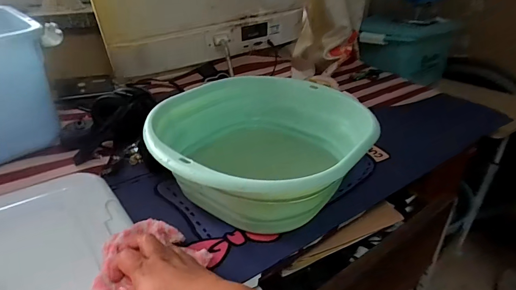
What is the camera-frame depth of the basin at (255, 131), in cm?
54.9
